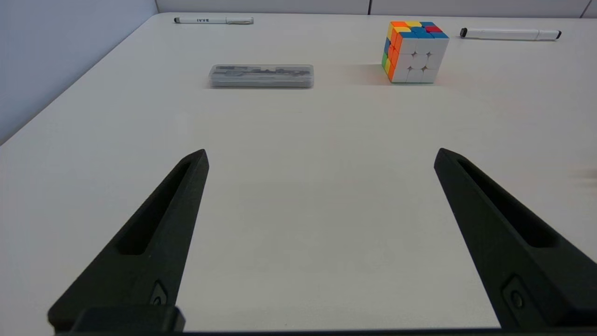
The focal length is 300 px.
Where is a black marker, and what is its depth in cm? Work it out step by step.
Position in the image: (510, 34)
Endpoints: (460, 33), (559, 36)
Size in pixels = sqrt((559 - 460)^2 + (36 - 33)^2) = 99 px
Physical size: about 15.7 cm
Depth = focal length * physical size / size in pixels = 300 * 15.7 / 99 = 47.6 cm
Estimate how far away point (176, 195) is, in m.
0.092
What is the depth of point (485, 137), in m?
0.292
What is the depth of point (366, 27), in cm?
52.8
